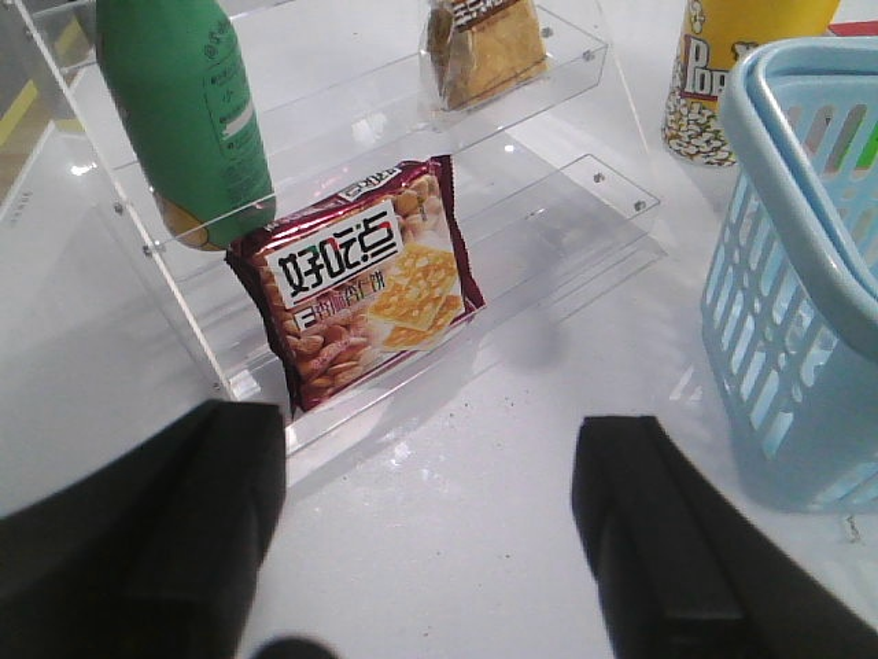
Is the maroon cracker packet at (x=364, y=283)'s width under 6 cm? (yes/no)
No.
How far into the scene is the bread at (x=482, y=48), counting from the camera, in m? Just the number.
0.438
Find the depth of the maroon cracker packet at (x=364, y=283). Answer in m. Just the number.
0.396
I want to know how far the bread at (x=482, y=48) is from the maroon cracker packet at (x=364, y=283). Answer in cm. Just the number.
17.4
